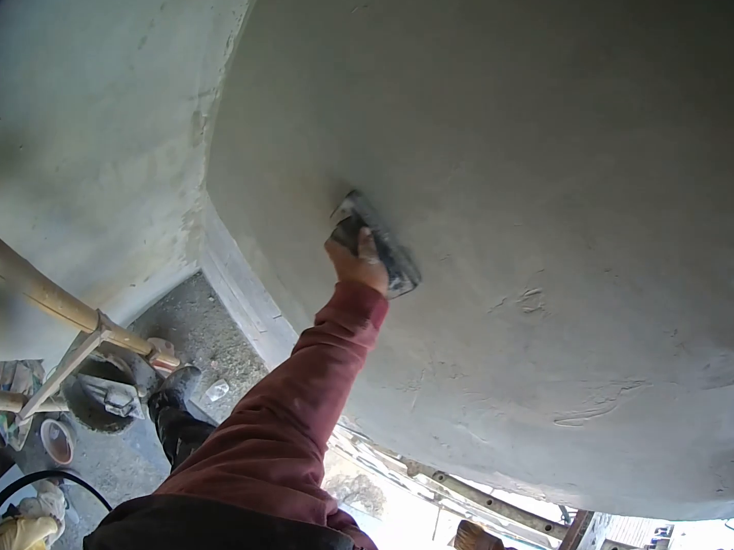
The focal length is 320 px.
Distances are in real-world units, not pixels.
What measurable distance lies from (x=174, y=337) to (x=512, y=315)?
203.8 centimetres

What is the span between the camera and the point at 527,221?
0.273m

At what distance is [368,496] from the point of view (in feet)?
17.095

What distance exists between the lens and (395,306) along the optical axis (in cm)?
51.7

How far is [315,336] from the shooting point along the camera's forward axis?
1.201 feet

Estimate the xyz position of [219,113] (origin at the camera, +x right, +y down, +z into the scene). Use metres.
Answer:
(-0.337, -0.371, 0.593)

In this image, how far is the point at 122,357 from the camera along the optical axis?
82.6 centimetres

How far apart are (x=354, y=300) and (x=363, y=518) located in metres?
1.407

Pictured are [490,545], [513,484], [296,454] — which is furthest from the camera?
[513,484]

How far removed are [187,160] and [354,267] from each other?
2.061ft

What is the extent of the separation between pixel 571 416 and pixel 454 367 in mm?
209

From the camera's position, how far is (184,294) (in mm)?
1867

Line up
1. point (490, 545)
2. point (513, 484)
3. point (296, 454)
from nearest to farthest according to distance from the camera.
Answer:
point (296, 454), point (490, 545), point (513, 484)

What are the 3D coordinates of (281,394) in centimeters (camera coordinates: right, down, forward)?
(-9.2, 12.5, 30.8)

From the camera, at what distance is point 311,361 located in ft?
1.105

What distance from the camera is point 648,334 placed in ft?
0.709

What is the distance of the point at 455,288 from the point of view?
15.41 inches

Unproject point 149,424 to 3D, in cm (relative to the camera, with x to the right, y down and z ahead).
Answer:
(-73.2, 47.8, 77.2)

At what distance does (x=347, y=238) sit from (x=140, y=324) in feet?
6.470

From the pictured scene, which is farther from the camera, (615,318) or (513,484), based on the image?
(513,484)

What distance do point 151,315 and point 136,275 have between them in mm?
843
